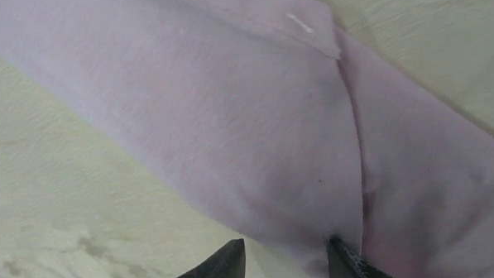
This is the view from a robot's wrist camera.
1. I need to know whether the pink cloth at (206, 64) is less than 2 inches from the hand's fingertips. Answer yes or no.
no
